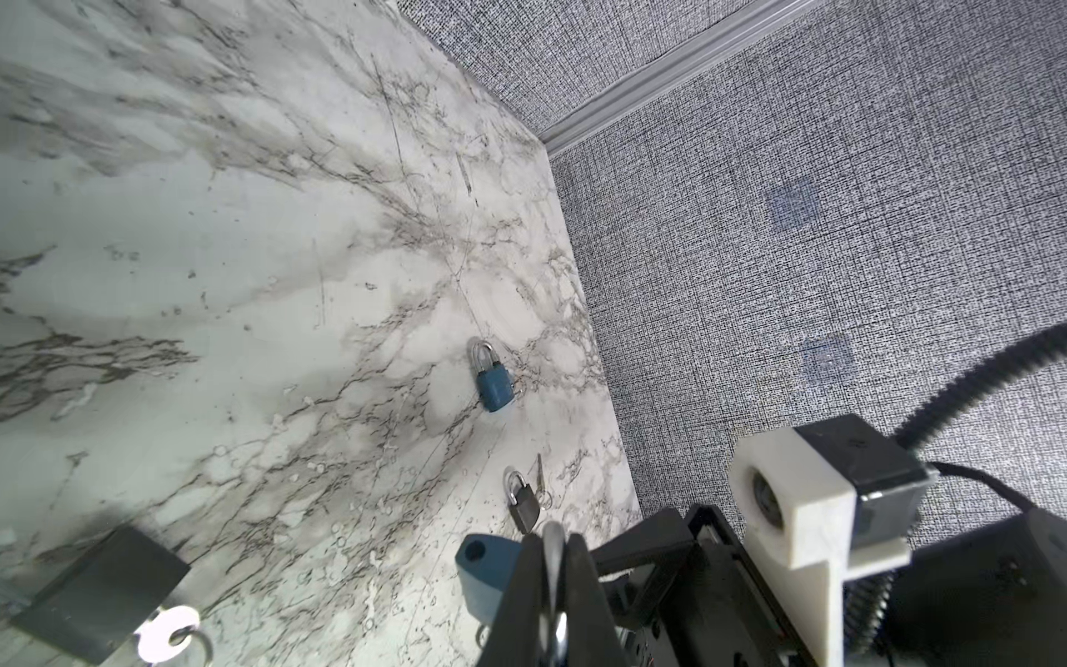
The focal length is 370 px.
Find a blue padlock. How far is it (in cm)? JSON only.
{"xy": [494, 381], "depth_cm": 35.0}
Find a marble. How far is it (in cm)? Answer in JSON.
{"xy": [283, 214], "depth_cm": 22.8}
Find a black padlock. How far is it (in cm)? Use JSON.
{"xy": [524, 506], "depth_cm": 34.9}
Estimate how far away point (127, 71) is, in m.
0.179
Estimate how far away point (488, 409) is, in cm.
34.8
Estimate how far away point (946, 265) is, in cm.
51.8
